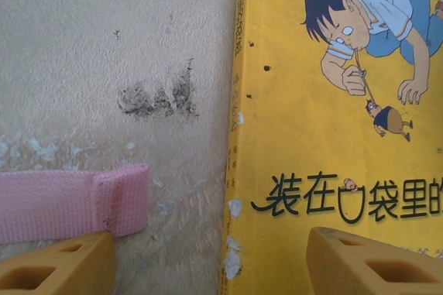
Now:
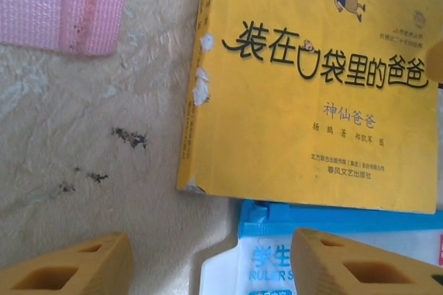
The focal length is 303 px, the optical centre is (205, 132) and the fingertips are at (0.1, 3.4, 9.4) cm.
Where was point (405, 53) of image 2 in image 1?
out of view
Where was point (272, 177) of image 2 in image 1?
out of view
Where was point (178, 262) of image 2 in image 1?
out of view
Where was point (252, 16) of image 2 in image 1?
[281, 168]
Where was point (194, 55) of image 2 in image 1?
[225, 216]
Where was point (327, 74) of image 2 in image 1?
[377, 212]
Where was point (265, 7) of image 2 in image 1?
[295, 155]
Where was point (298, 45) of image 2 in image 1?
[337, 187]
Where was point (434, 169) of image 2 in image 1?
out of view
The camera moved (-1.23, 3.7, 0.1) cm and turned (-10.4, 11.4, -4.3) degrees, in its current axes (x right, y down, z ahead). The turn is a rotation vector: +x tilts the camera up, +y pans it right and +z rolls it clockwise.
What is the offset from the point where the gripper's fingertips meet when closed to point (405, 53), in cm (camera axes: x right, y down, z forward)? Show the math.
Match in image 1: out of view, so can't triangulate
Depth: about 15.6 cm
Right of the camera: about 10.5 cm
Down from the camera: about -4.2 cm
From the fingertips = (right, down, depth) - fingertips = (10.5, -4.2, 15.6) - (0.1, 3.4, 9.4) = (10.4, -7.6, 6.2) cm
If I closed now, would that point be between the fingertips? no
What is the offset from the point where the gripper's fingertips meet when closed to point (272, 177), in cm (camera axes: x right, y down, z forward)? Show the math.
Match in image 1: out of view, so can't triangulate
Depth: about 11.1 cm
Right of the camera = (x - centre x) * depth / focal length = (272 - 205) * 11.1 / 303 = 2.5 cm
Down from the camera = (y - centre y) * depth / focal length = (177 - 132) * 11.1 / 303 = 1.6 cm
From the fingertips = (right, down, depth) - fingertips = (2.5, 1.6, 11.1) - (0.1, 3.4, 9.4) = (2.4, -1.8, 1.7) cm
If I closed now, would that point be between the fingertips? no
